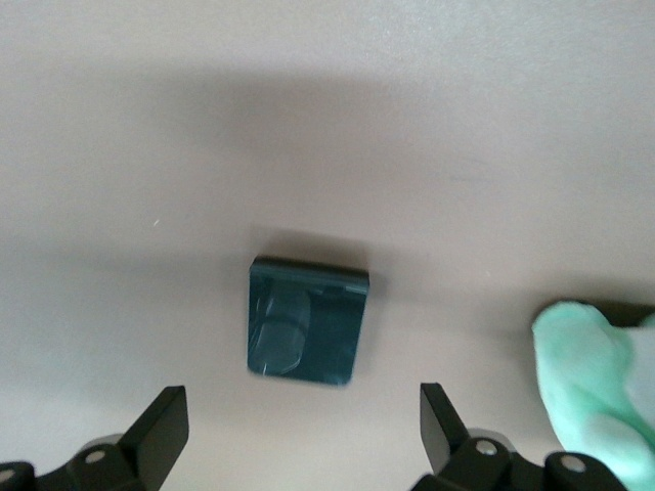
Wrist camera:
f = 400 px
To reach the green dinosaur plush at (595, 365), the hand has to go right.
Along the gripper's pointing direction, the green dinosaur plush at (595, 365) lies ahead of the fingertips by 0.034 m.
